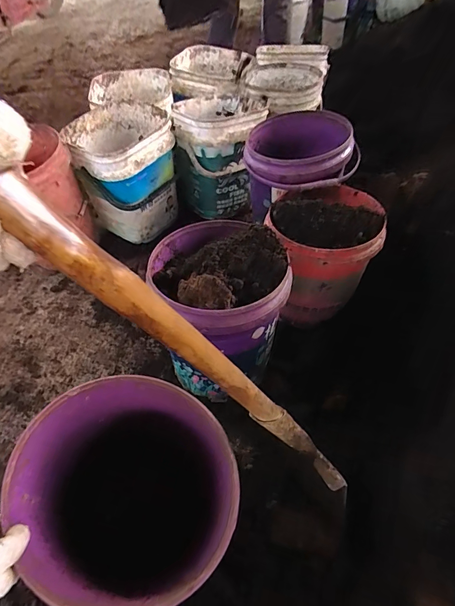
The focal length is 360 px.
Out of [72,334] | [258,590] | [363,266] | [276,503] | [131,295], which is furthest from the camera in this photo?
[72,334]

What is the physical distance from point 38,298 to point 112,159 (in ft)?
1.702

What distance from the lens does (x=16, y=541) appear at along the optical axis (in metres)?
0.358

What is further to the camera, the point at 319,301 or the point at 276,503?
the point at 319,301

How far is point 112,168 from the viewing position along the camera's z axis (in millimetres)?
1180

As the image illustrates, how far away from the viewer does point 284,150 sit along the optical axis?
50.10 inches

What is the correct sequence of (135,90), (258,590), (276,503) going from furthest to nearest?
(135,90) → (276,503) → (258,590)

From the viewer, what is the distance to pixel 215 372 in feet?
1.299

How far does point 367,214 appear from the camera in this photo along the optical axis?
960 mm

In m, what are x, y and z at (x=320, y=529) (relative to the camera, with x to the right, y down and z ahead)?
(0.184, 0.460, 0.669)

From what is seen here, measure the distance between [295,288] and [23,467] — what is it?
76.0 centimetres

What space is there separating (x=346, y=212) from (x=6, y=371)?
3.374ft

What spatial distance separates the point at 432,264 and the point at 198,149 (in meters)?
0.818

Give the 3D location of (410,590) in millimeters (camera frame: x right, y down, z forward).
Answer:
(271, 433, 495)

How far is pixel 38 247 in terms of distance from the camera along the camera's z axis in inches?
10.10

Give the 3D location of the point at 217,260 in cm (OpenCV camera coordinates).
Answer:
(-2.8, -7.7, 78.4)

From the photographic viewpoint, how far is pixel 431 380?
85.6cm

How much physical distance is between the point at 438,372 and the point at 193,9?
3.495ft

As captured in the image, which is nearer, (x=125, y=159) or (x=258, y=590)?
(x=258, y=590)

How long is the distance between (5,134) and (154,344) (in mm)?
902

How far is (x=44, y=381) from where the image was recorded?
0.983 metres

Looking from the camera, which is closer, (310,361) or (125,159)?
(310,361)

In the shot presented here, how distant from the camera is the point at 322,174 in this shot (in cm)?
111.5
